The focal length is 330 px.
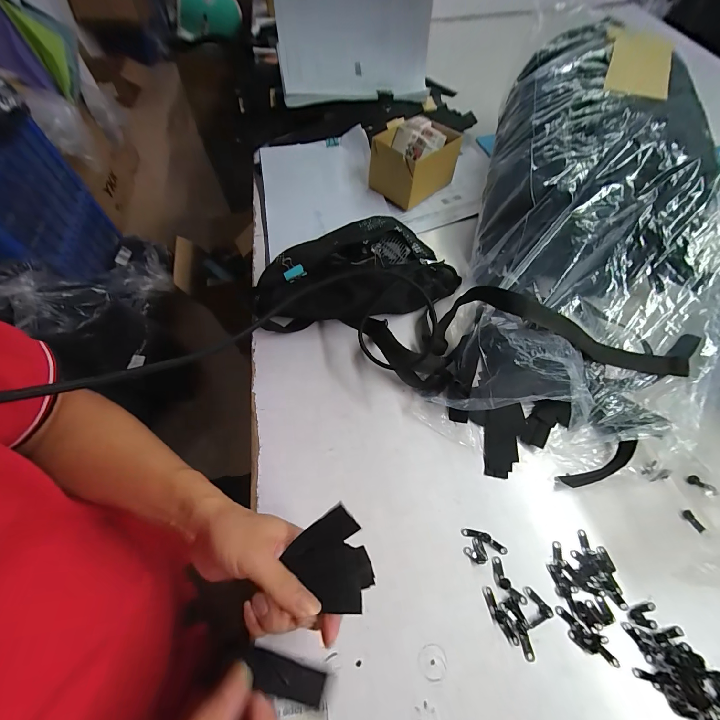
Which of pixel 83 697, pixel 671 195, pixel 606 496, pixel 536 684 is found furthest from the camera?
pixel 671 195

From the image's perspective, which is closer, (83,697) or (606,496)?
(83,697)

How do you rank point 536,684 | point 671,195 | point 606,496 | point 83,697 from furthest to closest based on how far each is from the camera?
point 671,195 > point 606,496 > point 536,684 > point 83,697

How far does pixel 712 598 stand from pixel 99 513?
2.000 feet

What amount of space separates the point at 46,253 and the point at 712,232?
1729 millimetres

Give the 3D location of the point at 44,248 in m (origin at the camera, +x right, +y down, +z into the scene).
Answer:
(-1.118, -0.395, 1.156)

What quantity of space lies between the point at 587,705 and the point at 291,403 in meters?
0.395

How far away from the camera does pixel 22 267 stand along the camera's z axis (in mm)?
996

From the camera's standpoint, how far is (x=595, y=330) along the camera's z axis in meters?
0.398

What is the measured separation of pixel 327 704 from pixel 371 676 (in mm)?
42

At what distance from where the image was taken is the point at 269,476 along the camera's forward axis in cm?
37.4

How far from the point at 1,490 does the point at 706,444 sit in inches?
25.96

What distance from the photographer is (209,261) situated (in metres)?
1.082

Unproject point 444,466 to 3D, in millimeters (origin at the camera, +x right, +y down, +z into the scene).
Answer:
(96, 121, 371)

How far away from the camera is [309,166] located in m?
0.660

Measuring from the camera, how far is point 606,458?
1.236ft

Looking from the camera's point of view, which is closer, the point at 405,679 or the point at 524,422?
the point at 405,679

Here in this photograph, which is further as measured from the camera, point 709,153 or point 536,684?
point 709,153

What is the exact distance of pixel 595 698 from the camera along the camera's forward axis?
280 mm

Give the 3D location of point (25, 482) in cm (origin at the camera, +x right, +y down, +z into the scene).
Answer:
(-26.8, 9.8, 26.1)

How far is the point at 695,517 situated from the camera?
342 millimetres

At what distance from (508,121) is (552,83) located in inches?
2.87

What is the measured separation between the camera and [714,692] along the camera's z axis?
0.914 feet
